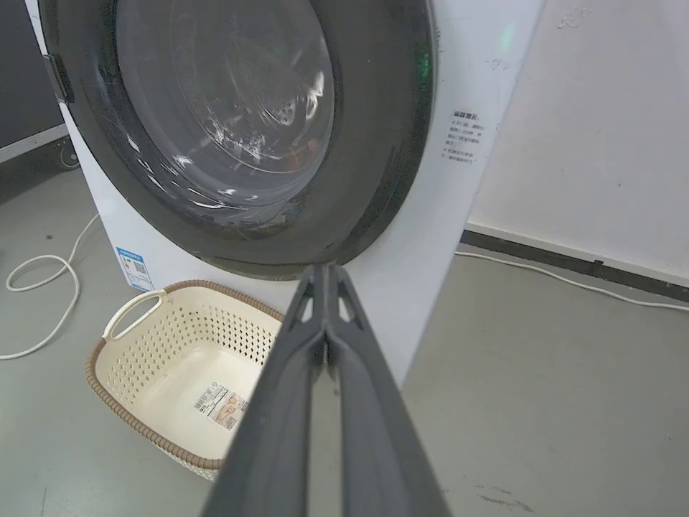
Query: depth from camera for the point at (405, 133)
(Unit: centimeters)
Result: Around 30.7 cm.
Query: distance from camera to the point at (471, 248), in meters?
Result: Around 1.000 m.
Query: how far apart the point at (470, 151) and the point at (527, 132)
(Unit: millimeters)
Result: Around 575 mm.
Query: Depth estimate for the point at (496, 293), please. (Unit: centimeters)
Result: Around 87.3 cm.
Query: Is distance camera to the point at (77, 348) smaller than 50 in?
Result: Yes.
